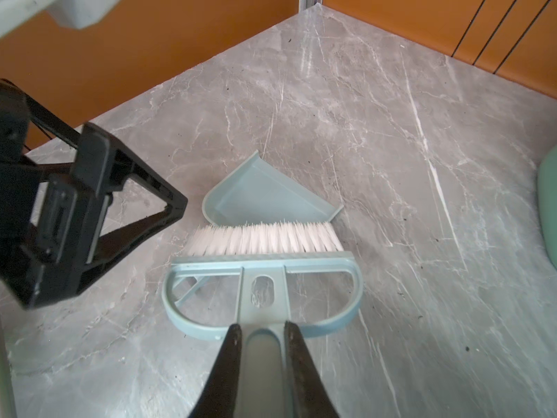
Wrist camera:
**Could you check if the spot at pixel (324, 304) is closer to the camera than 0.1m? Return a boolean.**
false

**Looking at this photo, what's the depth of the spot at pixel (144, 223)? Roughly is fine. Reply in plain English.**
The photo places the spot at pixel (144, 223) at a depth of 0.13m.

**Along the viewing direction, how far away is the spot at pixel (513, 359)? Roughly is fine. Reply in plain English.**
The photo places the spot at pixel (513, 359) at a depth of 0.21m.

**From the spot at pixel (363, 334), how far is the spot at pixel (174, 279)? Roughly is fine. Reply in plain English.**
The straight-line distance between the spot at pixel (363, 334) and the spot at pixel (174, 279) is 0.17m.

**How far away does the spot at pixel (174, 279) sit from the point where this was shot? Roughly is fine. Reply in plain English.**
The spot at pixel (174, 279) sits 0.12m from the camera.

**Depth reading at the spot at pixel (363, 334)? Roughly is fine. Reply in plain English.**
The spot at pixel (363, 334) sits 0.22m from the camera.

